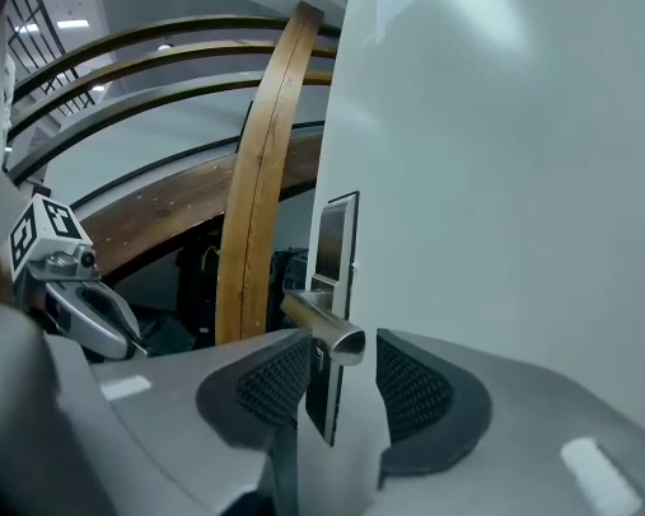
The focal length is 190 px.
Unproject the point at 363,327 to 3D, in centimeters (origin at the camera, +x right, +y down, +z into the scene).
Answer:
(4.1, 7.2, 19.2)

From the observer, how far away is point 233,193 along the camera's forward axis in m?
0.545

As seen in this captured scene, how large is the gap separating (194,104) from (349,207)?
8.705 feet

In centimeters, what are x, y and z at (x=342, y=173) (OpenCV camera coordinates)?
(2.7, -11.7, 24.8)

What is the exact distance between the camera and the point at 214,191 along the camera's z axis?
0.645 meters

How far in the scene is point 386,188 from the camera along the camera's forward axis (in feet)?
0.564

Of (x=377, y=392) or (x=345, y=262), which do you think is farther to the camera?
(x=345, y=262)

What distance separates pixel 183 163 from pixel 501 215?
2366mm

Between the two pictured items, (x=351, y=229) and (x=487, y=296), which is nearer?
(x=487, y=296)

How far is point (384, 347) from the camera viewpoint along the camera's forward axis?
98mm

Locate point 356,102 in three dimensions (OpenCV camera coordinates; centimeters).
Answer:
(4.7, -23.2, 23.0)

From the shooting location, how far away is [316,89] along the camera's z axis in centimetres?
218.0

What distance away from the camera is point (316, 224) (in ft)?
1.023

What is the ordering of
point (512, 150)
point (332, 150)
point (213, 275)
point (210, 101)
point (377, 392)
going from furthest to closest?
point (210, 101)
point (213, 275)
point (332, 150)
point (377, 392)
point (512, 150)

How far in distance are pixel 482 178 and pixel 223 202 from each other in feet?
2.489

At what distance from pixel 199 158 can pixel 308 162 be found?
162.7 cm

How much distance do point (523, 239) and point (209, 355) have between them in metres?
0.164

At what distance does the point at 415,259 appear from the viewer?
5.50 inches

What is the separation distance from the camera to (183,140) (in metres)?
1.593

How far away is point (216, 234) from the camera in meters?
1.057

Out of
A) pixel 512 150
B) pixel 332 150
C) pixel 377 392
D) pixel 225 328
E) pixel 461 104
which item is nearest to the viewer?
pixel 512 150

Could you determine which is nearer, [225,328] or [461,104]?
[461,104]

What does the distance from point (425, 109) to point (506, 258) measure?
0.468ft
